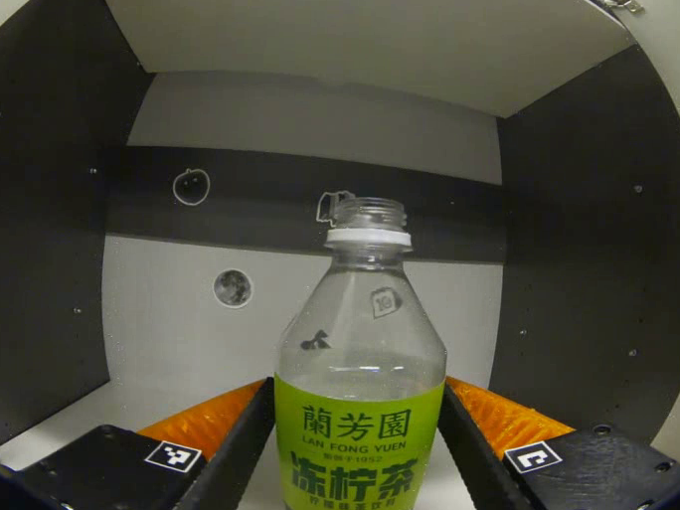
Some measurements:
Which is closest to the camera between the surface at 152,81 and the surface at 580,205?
the surface at 580,205
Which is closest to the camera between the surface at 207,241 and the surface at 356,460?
the surface at 356,460
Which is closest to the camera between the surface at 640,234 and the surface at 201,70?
the surface at 640,234
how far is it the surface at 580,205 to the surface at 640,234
3.2 inches
